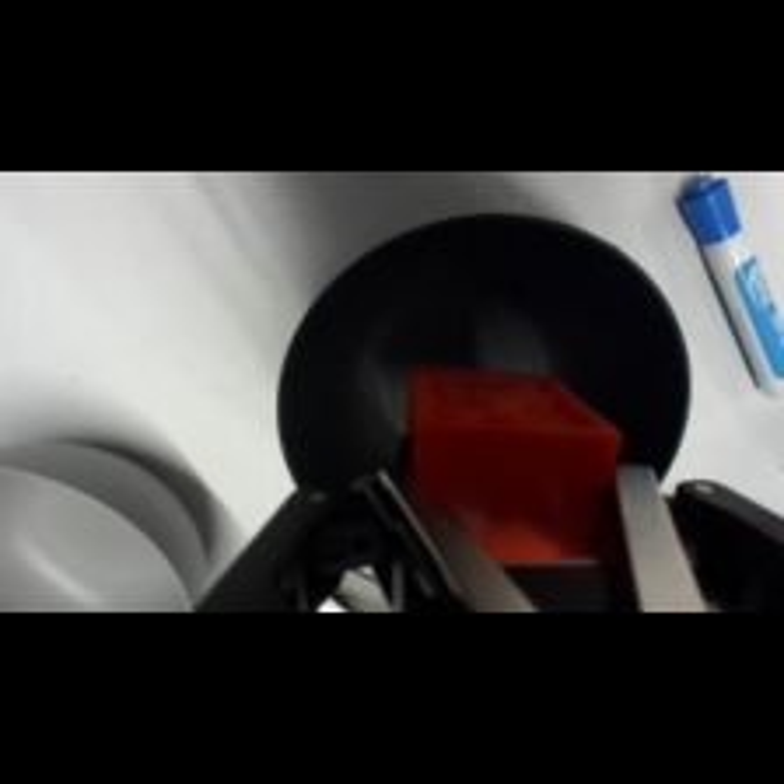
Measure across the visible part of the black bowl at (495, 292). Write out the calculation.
True size ≈ 15.6 cm
Edge pixels: (288, 358), (680, 341)
Apparent size = sqrt((680 - 288)^2 + (358 - 341)^2) = 392 px
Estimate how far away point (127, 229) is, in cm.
21.6
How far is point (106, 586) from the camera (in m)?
0.30
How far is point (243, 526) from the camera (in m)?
0.28
